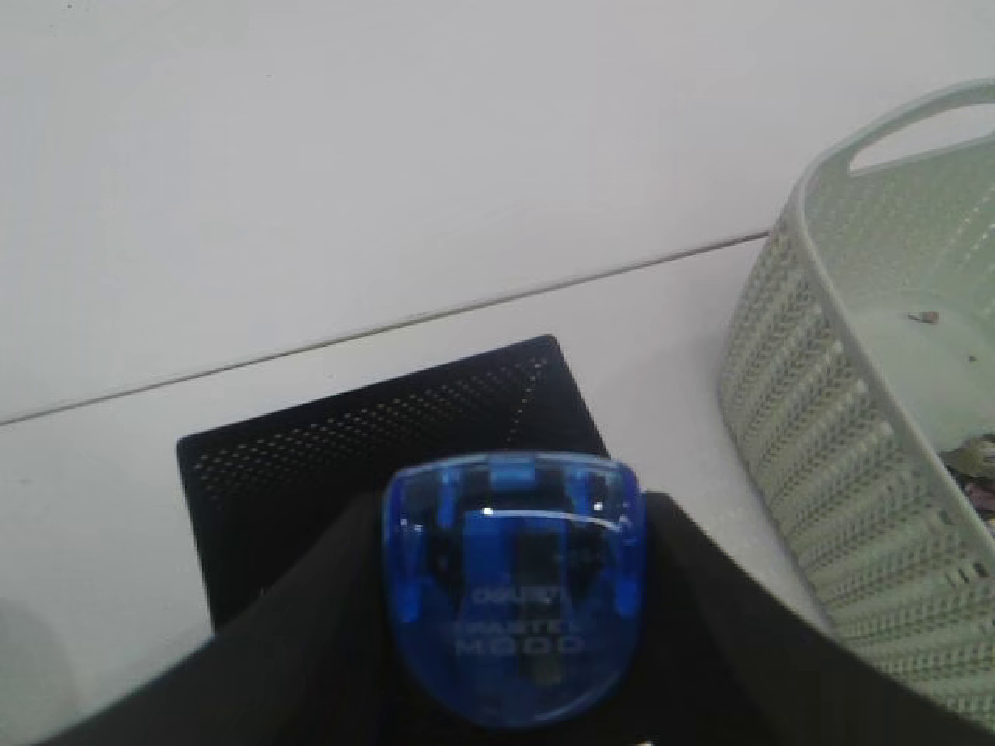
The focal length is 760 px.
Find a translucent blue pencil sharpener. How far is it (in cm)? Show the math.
Pixel: (516, 550)
Opposite edges: (387, 590), (641, 590)
Span in pixels = 641 - 387 = 254 px
Physical span ≈ 3.3 cm
Depth = focal length · physical span / span in pixels = 760 · 3.3 / 254 = 9.9 cm
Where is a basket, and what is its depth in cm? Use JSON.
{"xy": [837, 423], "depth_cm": 19.1}
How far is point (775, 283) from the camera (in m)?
0.21
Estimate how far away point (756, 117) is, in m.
0.35
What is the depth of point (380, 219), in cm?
29.2
